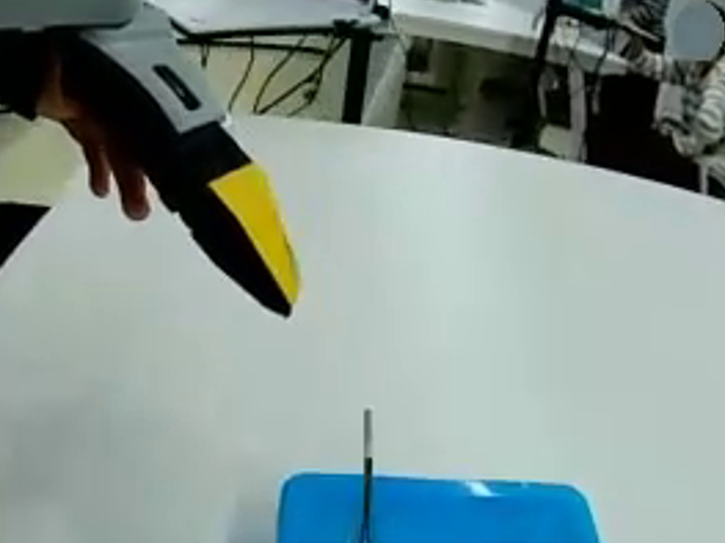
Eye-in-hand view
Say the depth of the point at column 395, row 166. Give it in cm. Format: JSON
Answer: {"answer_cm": 61.3}
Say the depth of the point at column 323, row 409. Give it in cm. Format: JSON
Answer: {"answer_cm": 30.7}
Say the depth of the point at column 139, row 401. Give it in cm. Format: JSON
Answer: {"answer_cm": 29.1}
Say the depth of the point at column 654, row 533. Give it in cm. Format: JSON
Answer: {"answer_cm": 25.7}
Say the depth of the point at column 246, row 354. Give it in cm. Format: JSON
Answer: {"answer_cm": 33.6}
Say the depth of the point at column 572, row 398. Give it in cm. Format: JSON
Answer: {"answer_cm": 34.1}
